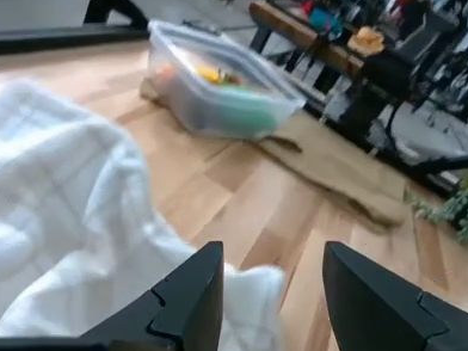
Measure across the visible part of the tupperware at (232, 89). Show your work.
Actual span ≈ 19.5 cm
Endpoints: (148, 69), (301, 106)
Span in pixels = √((301 − 148)² + (106 − 69)²) = 157 px
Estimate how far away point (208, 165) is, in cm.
41.0
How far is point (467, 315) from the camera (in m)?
0.065
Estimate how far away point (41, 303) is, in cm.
17.1
